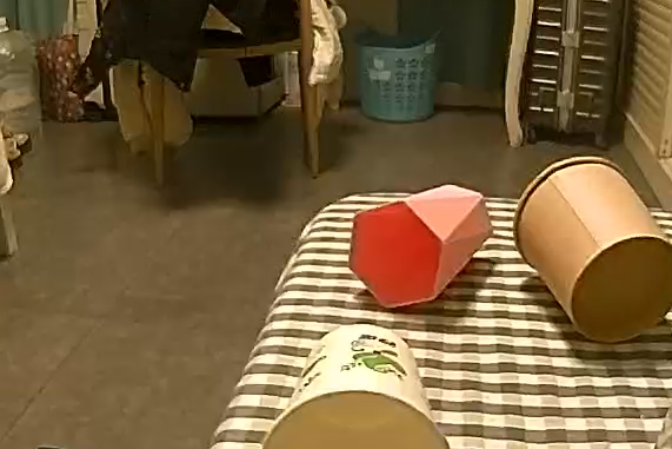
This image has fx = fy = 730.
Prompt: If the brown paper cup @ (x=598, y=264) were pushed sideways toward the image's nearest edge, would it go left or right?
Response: right

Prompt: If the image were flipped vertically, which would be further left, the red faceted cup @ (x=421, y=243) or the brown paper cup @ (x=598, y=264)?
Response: the red faceted cup

